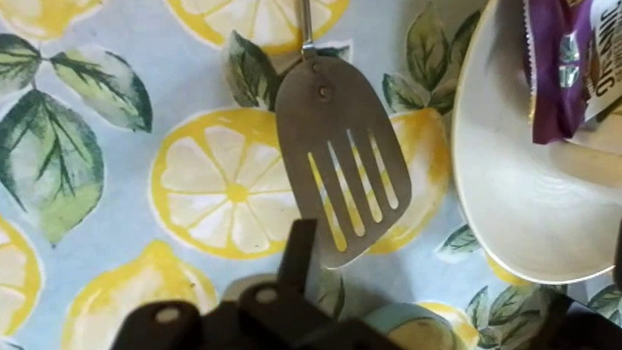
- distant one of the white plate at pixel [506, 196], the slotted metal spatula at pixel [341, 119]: white plate
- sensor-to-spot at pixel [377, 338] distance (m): 0.09
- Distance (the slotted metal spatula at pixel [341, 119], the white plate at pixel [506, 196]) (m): 0.12
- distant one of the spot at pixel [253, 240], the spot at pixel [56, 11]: spot at pixel [253, 240]
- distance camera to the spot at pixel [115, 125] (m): 0.23
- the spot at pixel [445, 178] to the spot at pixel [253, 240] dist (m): 0.11
